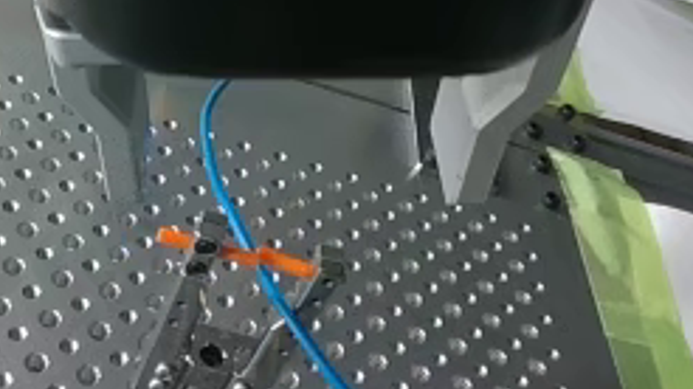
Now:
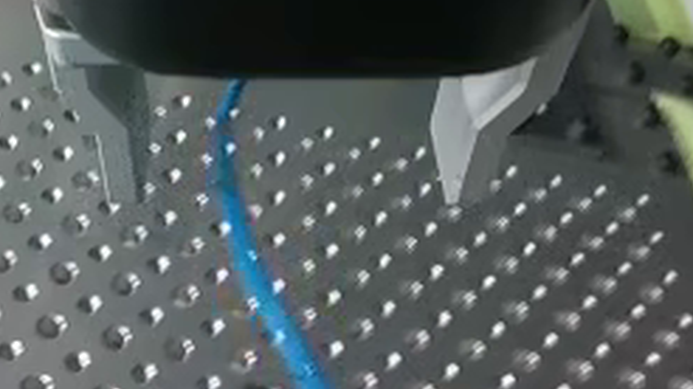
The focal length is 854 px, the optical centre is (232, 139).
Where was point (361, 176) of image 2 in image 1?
[306, 191]
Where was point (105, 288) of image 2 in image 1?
[104, 256]
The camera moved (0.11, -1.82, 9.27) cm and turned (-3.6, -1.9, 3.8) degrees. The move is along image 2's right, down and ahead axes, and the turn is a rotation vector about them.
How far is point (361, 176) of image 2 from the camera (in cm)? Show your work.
In image 1: (306, 191)
Lens distortion: small
With the camera's turn undone = (306, 191) rotated by (3.6, 1.9, -3.8) degrees = (336, 131)
Disparity in y = 131 − 176 = -45 px
Pixels from centre = 131 − 139 = -8 px
Depth = (focal length × move down − pixels from centre × move ahead) ÷ disparity = (854 × (-1.82) − (-8) × 9.27) ÷ (-45) = (-1554.28 − (-74.16)) ÷ (-45) = -1480.12 ÷ (-45) = 32.9 cm
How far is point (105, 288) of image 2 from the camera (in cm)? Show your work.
In image 1: (104, 256)
Lens distortion: small
With the camera's turn undone = (104, 256) rotated by (3.6, 1.9, -3.8) degrees = (140, 209)
Disparity in y = 209 − 288 = -79 px
Pixels from centre = 209 − 139 = 70 px
Depth = (focal length × move down − pixels from centre × move ahead) ÷ disparity = (854 × (-1.82) − 70 × 9.27) ÷ (-79) = (-1554.28 − 648.9) ÷ (-79) = -2203.18 ÷ (-79) = 27.9 cm
